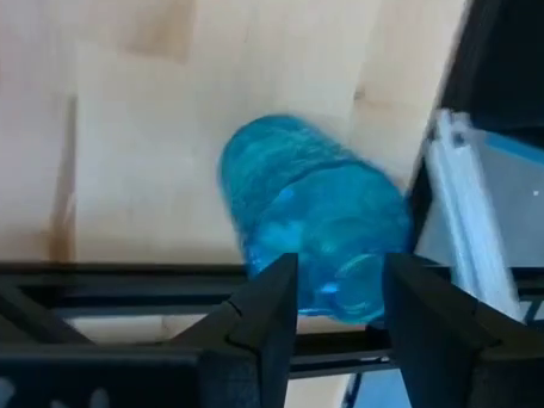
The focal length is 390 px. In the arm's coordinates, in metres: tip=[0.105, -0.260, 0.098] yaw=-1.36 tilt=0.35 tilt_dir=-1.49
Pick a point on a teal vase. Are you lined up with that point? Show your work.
Teal vase: at (314, 218)
Where the gripper would land: (336, 259)
Offset right in the picture ~ -0.001 m
Offset up in the picture ~ 0.007 m
Picture right, in the arm's axes = (cos(yaw), sin(yaw)) = (cos(-1.36), sin(-1.36)) = (0.209, -0.978)
Picture up, in the arm's axes = (-sin(yaw), cos(yaw)) = (0.978, 0.209)
Move = offset right * picture right + offset up * picture up = -0.001 * (0.209, -0.978) + 0.007 * (0.978, 0.209) = (0.007, 0.002) m
New position = tip + move = (0.105, -0.260) + (0.007, 0.002) = (0.112, -0.258) m
Length of the move = sqrt(0.007**2 + 0.002**2) = 0.007 m
Lined up (within 0.02 m)? 0.007 < 0.02, so yes
